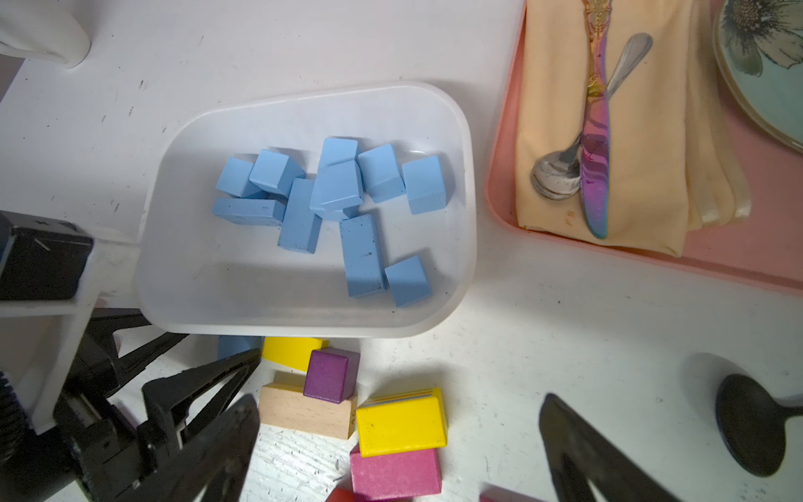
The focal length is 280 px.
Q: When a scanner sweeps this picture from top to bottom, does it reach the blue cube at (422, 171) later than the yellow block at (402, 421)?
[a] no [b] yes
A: a
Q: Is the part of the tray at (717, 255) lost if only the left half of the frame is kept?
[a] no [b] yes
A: b
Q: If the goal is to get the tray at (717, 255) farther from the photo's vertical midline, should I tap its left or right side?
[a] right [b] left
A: b
